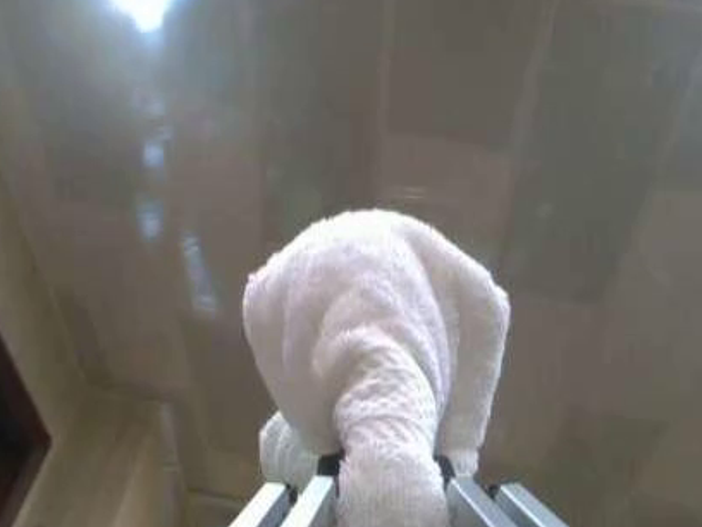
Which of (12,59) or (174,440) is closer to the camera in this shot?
(12,59)

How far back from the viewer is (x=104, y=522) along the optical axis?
176.5 cm

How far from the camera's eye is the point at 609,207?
3.902 ft

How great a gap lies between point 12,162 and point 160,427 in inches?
34.69

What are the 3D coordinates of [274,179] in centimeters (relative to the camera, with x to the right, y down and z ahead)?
(-18.4, -14.9, 133.5)

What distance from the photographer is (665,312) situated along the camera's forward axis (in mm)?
1311

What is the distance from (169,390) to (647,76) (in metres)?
1.585

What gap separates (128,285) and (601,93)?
132.0 centimetres

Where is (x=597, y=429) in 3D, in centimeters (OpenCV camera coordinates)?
(70.7, 35.7, 158.7)

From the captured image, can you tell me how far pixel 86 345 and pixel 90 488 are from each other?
1.168ft

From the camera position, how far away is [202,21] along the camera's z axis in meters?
1.155

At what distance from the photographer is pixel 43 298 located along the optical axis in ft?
5.742

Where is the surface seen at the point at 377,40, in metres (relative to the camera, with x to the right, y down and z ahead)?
(0.050, -0.325, 1.099)

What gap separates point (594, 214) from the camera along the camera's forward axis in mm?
1208

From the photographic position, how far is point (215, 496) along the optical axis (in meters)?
2.292

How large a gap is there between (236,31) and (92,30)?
0.336 metres

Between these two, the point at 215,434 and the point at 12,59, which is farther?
the point at 215,434

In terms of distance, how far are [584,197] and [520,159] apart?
0.155m

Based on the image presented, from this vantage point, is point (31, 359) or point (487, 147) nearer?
point (487, 147)

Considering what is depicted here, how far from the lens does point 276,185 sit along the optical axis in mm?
1343

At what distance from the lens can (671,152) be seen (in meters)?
1.098
